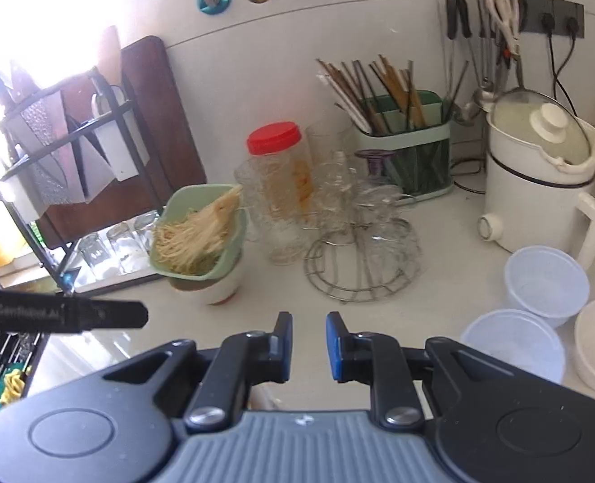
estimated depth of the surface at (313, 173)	46 centimetres
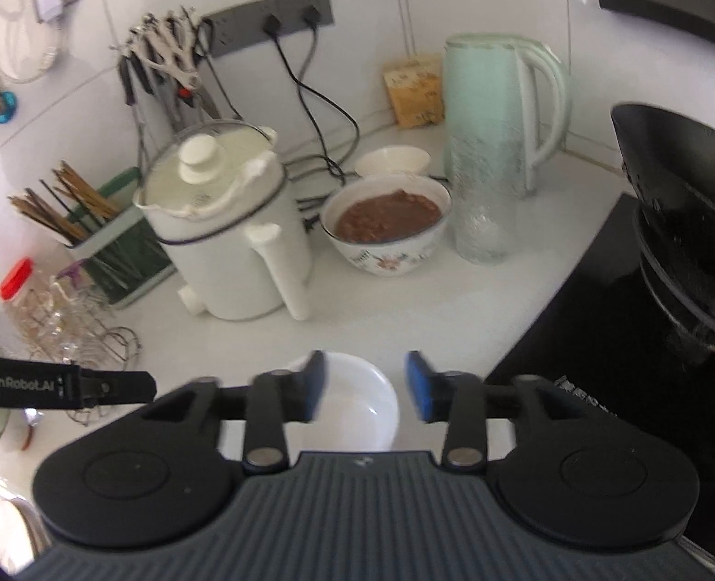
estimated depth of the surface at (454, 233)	43 centimetres
